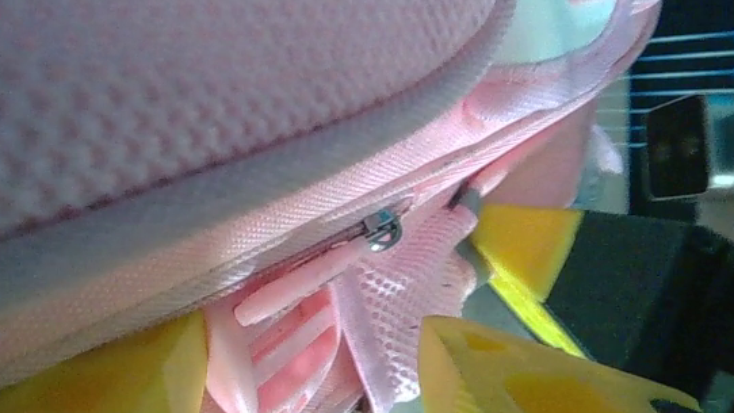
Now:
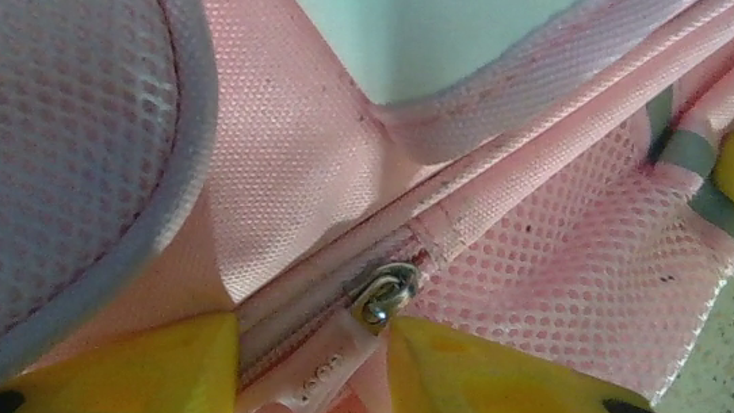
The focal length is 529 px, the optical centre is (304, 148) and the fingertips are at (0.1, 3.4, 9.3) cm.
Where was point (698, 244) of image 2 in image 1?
[457, 269]
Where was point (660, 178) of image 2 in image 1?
[459, 214]
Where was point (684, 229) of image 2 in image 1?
[452, 258]
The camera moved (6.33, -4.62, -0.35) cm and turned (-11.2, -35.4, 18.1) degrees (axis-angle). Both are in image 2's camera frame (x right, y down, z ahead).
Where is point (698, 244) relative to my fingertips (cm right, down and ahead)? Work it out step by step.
Same point in image 1: (457, 269)
Lens distortion: small
Corrected for the turn = (457, 269) rotated by (11.2, 35.4, -18.1) degrees = (990, 45)
Disparity in x = 990 - 698 = 292 px
Pixels from centre = 990 - 304 = 686 px
Depth = (focal length · move right - pixels from centre · move ahead) / disparity = (529 · 6.33 - 686 · (-0.35)) / 292 = (3348.57 - (-240.1)) / 292 = 3588.67 / 292 = 12.3 cm
Right of the camera ≈ 9.3 cm
Down from the camera ≈ 2.3 cm
From the fingertips = (right, down, depth) - fingertips = (9.3, 2.3, 12.3) - (0.1, 3.4, 9.3) = (9.2, -1.1, 3.0) cm
Between the fingers? no
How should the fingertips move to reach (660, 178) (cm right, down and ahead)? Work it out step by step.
Same point in image 1: (459, 214)
Lens distortion: small
Corrected for the turn = (459, 214) rotated by (11.2, 35.4, -18.1) degrees = (974, -38)
Disparity in x = 974 - 660 = 314 px
Pixels from centre = 974 - 304 = 670 px
Depth = (focal length · move right - pixels from centre · move ahead) / disparity = (529 · 6.33 - 670 · (-0.35)) / 314 = (3348.57 - (-234.5)) / 314 = 3583.07 / 314 = 11.4 cm
Right of the camera = (x - centre x) · depth / focal length = (660 - 304) · 11.4 / 529 = 7.7 cm
Down from the camera = (y - centre y) · depth / focal length = (178 - 148) · 11.4 / 529 = 0.6 cm
From the fingertips = (right, down, depth) - fingertips = (7.7, 0.6, 11.4) - (0.1, 3.4, 9.3) = (7.6, -2.8, 2.1) cm
Between the fingers? no
